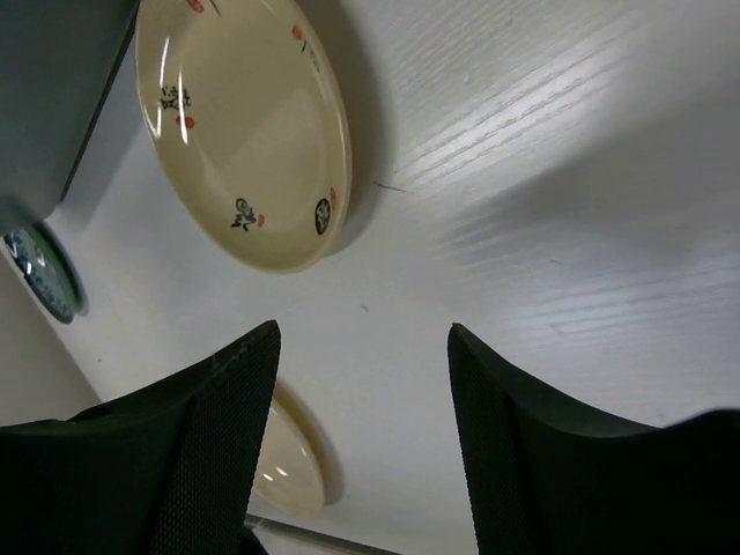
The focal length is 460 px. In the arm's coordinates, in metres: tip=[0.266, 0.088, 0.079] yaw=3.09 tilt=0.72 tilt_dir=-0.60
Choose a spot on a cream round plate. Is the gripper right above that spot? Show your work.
Cream round plate: pixel (245, 116)
Spot straight below the gripper: (456, 261)
Gap right in the image ≈ -0.123 m
Gap up in the image ≈ 0.047 m
Image right, in the arm's axes = (cos(yaw), sin(yaw)) = (cos(3.09), sin(3.09)) = (-0.999, 0.052)
Image up, in the arm's axes = (-sin(yaw), cos(yaw)) = (-0.052, -0.999)
Move = gap right × image right + gap up × image up = -0.123 × (-0.999, 0.052) + 0.047 × (-0.052, -0.999) = (0.120, -0.053) m
New position = tip + move = (0.266, 0.088) + (0.120, -0.053) = (0.386, 0.035) m
Distance to move = √(0.120² + (-0.053)²) = 0.131 m
Lined up (within 0.02 m)? 0.131 ≥ 0.02, so no
